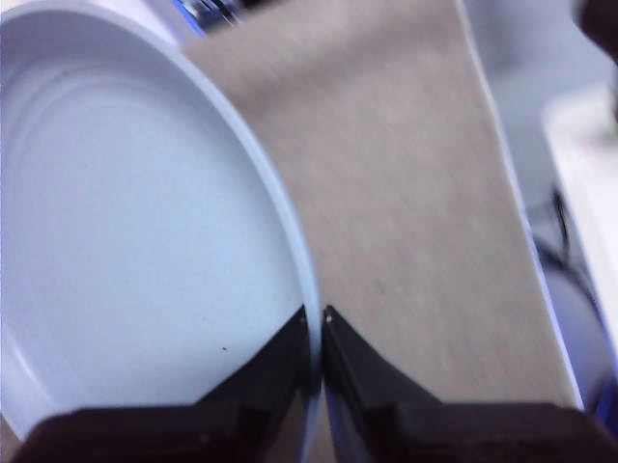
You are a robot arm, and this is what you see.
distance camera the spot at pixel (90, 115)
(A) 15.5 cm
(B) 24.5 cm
(A) 15.5 cm
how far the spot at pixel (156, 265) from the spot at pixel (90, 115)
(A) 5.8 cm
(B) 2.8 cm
(A) 5.8 cm
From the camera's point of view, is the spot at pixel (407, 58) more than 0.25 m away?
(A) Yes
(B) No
(A) Yes
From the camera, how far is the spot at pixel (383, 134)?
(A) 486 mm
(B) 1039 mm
(A) 486 mm
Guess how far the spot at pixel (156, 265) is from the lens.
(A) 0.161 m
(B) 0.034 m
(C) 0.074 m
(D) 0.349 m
(A) 0.161 m
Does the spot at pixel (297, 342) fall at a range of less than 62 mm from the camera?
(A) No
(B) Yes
(A) No
